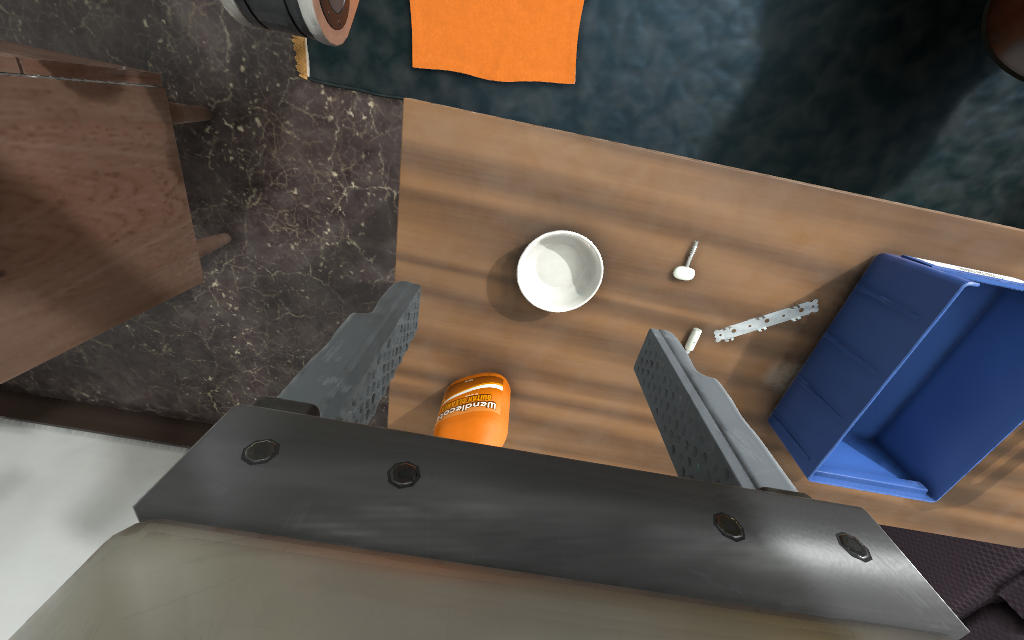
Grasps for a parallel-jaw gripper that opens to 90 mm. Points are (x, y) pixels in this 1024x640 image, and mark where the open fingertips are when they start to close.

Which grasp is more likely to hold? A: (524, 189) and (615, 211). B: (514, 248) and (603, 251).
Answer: B

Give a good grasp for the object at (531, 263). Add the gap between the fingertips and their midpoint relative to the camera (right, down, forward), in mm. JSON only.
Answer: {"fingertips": [[515, 246], [604, 254]], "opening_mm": 90, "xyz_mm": [48, -70, 390]}

